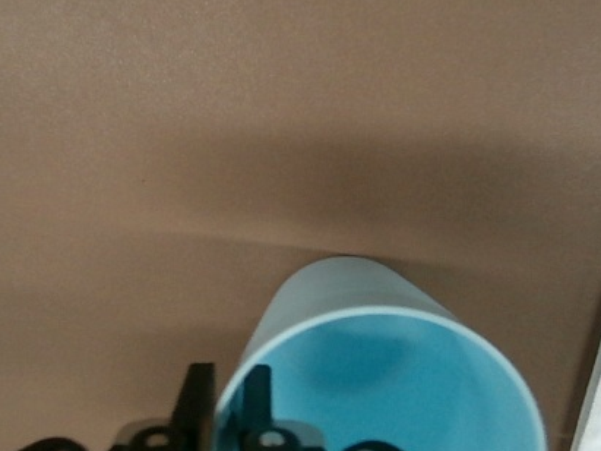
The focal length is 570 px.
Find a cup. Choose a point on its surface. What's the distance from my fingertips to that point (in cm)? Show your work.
Where the fingertips would meet: pixel (226, 420), depth ~ 16.4 cm
Cup: pixel (372, 363), depth ~ 21.4 cm
Forward = object depth - fingertip depth = 21.4 - 16.4 = 5.0 cm
Right of the fingertips ~ 5.2 cm
Down from the fingertips ~ -0.2 cm
Straight-line distance = sqrt(forward**2 + right**2 + down**2) = sqrt(5.0**2 + 5.2**2 + (-0.2)**2) = 7.2 cm
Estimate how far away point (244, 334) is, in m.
0.211
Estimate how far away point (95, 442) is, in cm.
22.0
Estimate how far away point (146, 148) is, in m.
0.200
